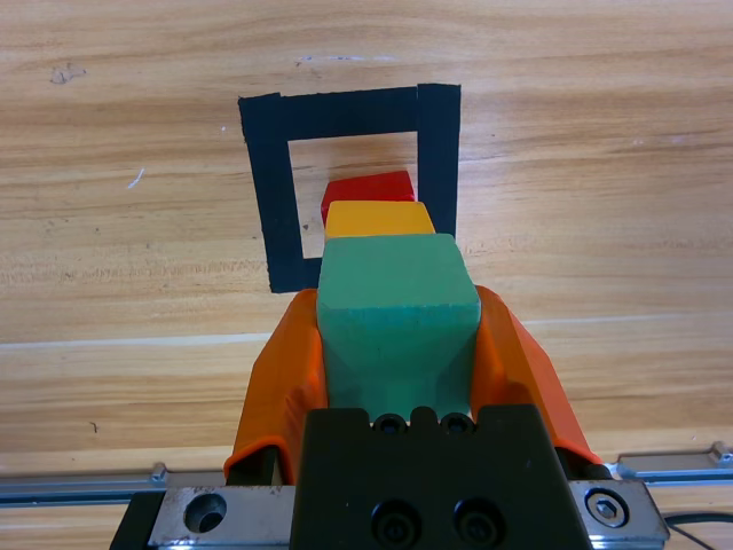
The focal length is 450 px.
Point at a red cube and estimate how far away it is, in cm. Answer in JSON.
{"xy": [367, 186], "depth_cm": 21.9}
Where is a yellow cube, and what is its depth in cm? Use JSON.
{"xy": [380, 218], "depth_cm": 16.3}
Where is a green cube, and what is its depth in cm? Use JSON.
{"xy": [395, 304], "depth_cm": 10.9}
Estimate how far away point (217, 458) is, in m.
0.32
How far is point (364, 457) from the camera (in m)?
0.07
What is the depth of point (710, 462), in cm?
30.3
